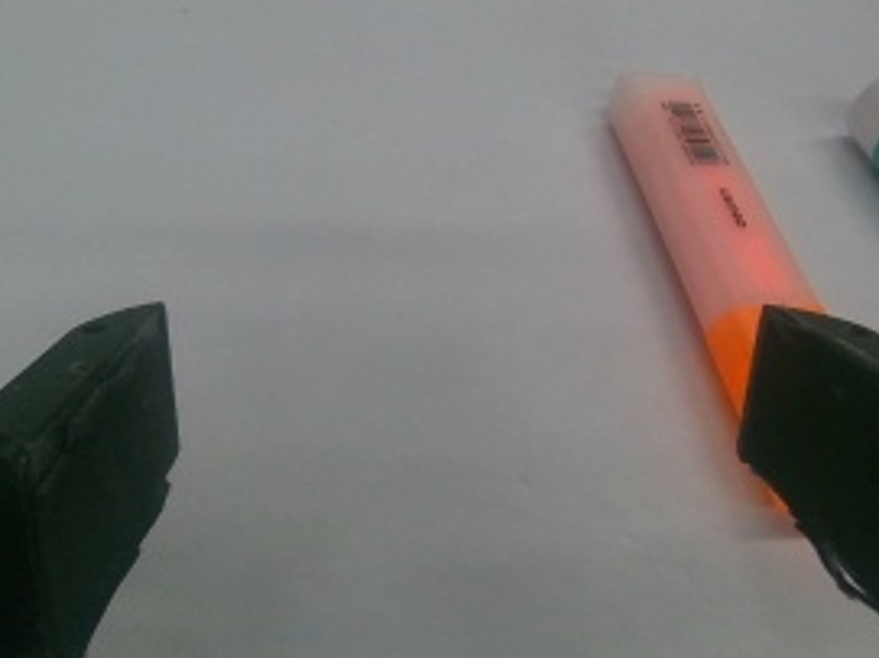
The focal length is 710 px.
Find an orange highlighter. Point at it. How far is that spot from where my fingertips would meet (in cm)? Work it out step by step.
Where the fingertips would meet: pixel (449, 343), depth ≈ 11.2 cm
Orange highlighter: pixel (721, 241), depth ≈ 15.4 cm
Forward = object depth − fingertip depth = 15.4 − 11.2 = 4.2 cm
Right of the fingertips ≈ 6.4 cm
Down from the fingertips ≈ -2.2 cm
Straight-line distance = √(forward² + right² + down²) = √(4.2² + 6.4² + (-2.2)²) = 8.0 cm
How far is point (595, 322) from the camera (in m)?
0.16
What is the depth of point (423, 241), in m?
0.17
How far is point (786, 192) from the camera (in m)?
0.19
